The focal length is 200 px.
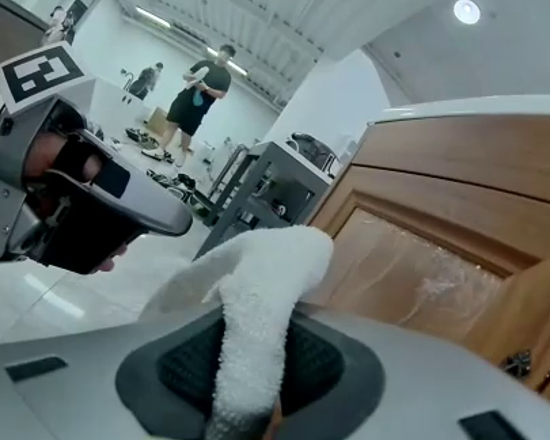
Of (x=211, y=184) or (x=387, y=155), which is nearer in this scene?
(x=387, y=155)

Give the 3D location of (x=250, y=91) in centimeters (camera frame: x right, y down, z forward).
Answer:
(-70.1, -393.8, 550.5)

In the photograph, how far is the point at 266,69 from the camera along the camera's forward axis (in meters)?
4.494

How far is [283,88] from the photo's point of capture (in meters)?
4.839

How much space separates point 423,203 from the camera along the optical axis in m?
0.163

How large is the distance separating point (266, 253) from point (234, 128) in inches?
253.62

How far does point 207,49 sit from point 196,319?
688.4 cm

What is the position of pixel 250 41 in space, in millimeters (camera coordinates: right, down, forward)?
(-496, -4167, 3708)

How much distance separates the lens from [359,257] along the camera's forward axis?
207 millimetres

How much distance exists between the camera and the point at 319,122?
11.199 ft

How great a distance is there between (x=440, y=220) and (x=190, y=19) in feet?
21.650

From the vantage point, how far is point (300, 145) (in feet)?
8.144

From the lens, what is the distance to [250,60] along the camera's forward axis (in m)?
4.360

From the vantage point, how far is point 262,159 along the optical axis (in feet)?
3.138

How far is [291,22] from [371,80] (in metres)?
2.212

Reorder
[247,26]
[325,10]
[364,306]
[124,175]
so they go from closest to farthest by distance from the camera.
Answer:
[124,175] → [364,306] → [325,10] → [247,26]

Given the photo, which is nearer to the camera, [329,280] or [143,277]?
[329,280]

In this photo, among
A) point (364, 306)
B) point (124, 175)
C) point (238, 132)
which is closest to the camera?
point (124, 175)

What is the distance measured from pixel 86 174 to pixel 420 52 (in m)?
7.640

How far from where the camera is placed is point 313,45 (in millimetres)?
2826

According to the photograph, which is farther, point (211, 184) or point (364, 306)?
point (211, 184)

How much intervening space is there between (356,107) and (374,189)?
4.460 m

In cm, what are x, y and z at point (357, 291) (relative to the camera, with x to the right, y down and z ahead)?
(7.8, 6.8, 18.7)
